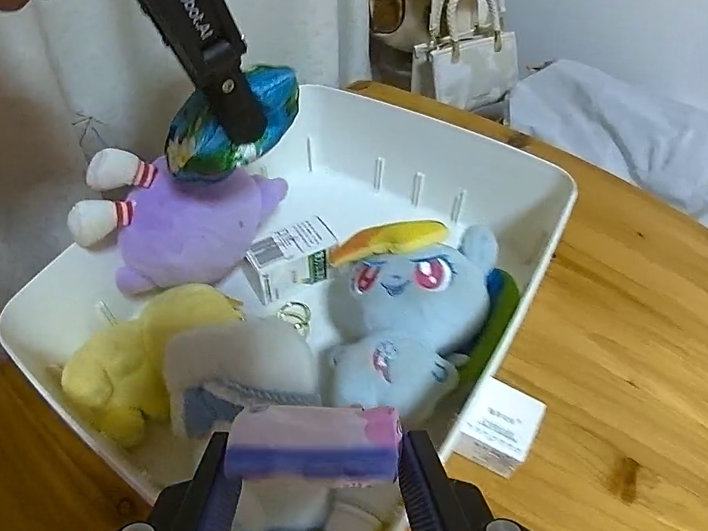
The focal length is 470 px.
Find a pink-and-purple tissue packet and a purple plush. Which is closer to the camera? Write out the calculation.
Pink-and-purple tissue packet: pixel (315, 433), depth ≈ 10.7 cm
Purple plush: pixel (194, 229), depth ≈ 25.6 cm
Comparison: 10.7 < 25.6
Closer to the camera: pink-and-purple tissue packet
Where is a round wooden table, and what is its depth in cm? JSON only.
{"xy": [655, 395], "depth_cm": 26.8}
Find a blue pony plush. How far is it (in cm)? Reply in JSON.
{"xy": [406, 319], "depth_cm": 24.0}
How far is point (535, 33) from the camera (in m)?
0.774
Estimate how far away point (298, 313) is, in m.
0.317
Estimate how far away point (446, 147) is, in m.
0.326
